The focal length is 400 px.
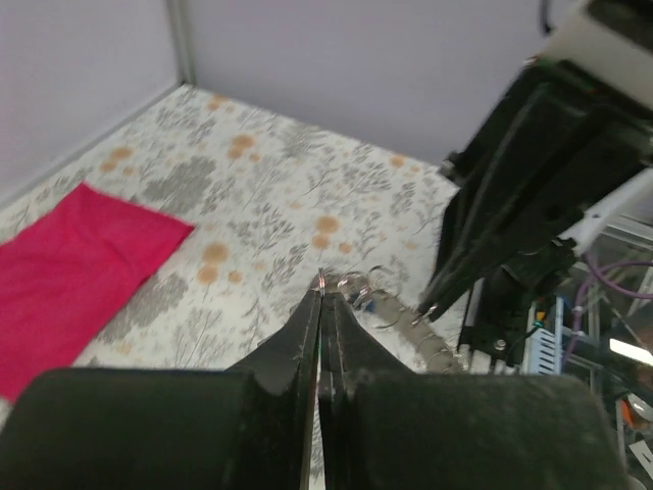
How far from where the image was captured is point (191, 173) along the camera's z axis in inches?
27.57

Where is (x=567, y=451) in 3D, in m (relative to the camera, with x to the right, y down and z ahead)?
(0.018, 0.015, 0.030)

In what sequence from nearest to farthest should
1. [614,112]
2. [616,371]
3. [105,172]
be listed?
[614,112] → [616,371] → [105,172]

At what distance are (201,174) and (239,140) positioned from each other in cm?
11.9

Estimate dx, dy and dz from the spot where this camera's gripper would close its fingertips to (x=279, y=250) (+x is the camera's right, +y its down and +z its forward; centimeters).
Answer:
(-7.2, -1.8, 45.7)

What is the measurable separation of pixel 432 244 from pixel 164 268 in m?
0.411

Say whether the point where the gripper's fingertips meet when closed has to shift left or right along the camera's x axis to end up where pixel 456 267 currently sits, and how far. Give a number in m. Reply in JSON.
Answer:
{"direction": "right", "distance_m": 0.069}

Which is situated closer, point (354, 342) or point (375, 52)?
point (354, 342)

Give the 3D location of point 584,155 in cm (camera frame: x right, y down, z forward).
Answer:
(10.9, -4.1, 16.8)

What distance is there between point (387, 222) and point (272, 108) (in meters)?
0.424

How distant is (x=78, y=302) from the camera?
0.499m

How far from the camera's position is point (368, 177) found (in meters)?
0.739

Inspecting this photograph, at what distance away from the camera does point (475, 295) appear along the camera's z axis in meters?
0.585

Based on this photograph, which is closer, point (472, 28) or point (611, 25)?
point (611, 25)

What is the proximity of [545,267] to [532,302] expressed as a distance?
0.391 feet

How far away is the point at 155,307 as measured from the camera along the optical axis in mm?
524

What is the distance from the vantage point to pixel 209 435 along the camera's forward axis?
0.030 meters

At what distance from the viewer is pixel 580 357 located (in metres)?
0.547

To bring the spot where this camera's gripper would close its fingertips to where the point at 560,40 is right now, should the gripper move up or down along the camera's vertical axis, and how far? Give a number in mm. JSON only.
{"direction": "up", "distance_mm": 97}

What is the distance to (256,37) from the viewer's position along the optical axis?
79.6 centimetres

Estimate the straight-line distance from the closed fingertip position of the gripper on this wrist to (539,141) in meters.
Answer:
0.121

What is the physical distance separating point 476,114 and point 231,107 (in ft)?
1.641

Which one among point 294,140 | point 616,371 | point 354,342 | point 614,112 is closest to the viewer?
point 354,342

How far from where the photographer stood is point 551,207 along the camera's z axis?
0.607ft

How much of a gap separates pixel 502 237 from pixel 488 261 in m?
0.014

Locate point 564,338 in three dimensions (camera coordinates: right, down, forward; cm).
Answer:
(33.3, 12.4, 55.3)
